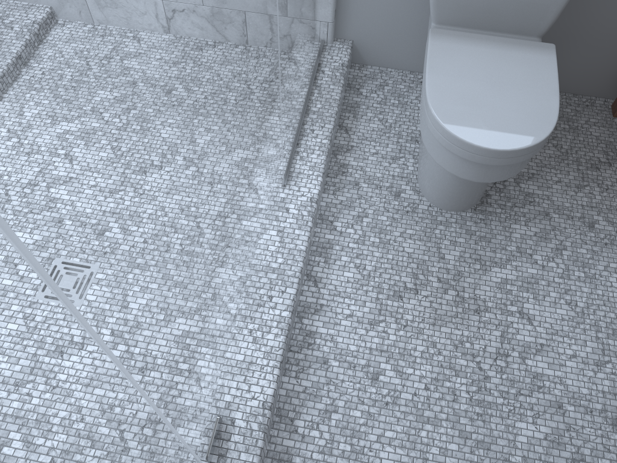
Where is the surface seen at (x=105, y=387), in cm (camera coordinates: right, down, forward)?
(-68, 52, 179)

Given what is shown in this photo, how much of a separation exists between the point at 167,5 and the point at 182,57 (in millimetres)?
273

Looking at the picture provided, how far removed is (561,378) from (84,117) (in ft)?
6.75

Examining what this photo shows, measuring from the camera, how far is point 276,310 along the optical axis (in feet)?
4.72

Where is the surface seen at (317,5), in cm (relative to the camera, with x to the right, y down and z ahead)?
(4, -115, 272)

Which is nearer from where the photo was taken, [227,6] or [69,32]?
[227,6]

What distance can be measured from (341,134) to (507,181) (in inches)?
23.6

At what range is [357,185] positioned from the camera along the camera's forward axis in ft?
5.94

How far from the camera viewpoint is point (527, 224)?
5.69 ft

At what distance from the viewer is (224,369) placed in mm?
1734

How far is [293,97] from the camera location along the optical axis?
8.11 feet

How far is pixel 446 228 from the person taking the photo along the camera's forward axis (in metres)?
1.72

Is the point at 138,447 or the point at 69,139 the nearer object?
the point at 138,447

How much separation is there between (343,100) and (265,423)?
1.24m

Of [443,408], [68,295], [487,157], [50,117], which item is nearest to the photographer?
[487,157]

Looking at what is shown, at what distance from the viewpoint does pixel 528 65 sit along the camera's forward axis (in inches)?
57.8

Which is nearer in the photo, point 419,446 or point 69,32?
point 419,446

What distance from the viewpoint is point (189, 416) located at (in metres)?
1.64

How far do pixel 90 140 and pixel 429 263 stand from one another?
149 cm

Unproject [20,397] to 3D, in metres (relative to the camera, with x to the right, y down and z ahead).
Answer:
(-1.06, 0.61, 1.97)

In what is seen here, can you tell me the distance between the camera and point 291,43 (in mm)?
2449

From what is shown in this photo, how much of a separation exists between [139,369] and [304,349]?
0.59 metres

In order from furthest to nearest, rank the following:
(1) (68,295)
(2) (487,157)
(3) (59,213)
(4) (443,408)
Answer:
(3) (59,213), (1) (68,295), (4) (443,408), (2) (487,157)
